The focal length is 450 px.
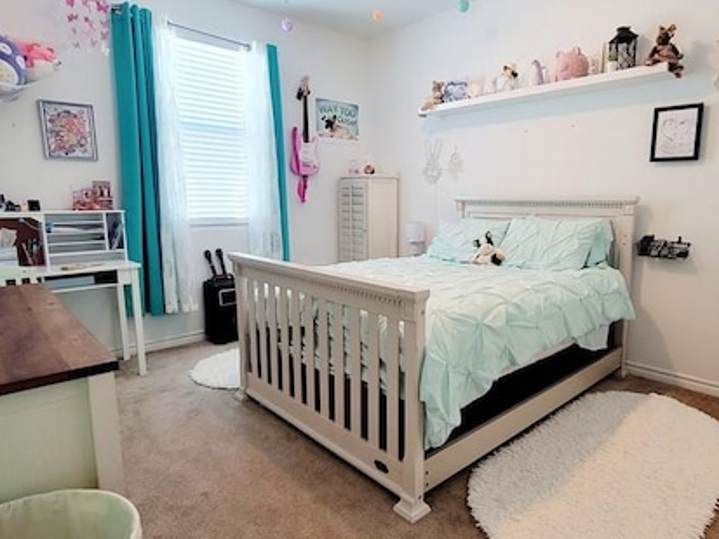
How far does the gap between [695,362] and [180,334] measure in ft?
12.3

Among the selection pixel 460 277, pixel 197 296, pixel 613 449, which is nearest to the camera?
pixel 613 449

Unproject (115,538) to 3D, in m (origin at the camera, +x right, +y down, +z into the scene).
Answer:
(-0.51, 0.57, 1.04)

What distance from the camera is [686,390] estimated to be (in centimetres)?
265

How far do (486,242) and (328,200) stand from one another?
1920 mm

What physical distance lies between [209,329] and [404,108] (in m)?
2.66

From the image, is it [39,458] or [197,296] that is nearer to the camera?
[39,458]

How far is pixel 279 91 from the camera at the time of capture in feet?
13.2

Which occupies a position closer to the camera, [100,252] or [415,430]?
[415,430]

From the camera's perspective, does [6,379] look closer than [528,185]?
Yes

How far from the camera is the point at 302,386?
2.26m

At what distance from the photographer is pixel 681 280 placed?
2.64 m

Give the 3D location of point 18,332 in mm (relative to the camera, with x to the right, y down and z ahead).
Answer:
(-1010, 187, 1476)

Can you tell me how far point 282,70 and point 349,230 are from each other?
1564 mm

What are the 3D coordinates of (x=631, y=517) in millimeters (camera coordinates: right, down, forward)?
(1000, 905, 1586)

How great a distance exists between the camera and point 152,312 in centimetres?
360

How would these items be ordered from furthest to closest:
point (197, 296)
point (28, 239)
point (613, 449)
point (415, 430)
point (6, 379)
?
point (197, 296) → point (28, 239) → point (613, 449) → point (415, 430) → point (6, 379)

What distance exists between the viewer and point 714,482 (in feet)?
5.73

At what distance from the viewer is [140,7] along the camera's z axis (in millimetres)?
3359

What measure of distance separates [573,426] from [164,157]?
3268 mm

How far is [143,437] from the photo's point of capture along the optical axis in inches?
94.0

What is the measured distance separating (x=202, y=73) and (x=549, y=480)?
372cm

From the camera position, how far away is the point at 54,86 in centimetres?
320
